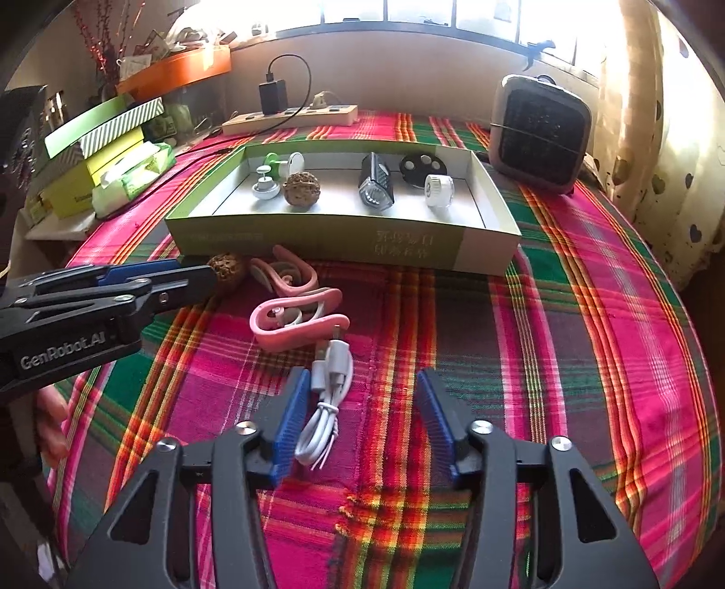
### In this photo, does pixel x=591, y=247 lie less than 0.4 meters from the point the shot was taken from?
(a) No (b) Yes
(b) Yes

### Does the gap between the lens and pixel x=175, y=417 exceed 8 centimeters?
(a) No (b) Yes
(b) Yes

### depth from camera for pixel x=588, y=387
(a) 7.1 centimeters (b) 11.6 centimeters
(b) 11.6 centimeters

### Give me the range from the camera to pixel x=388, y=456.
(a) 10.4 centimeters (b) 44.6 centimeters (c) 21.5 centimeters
(a) 10.4 centimeters

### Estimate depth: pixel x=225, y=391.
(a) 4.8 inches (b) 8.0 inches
(a) 4.8 inches

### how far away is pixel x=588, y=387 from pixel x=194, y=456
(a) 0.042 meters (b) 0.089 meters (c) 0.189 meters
(c) 0.189 meters

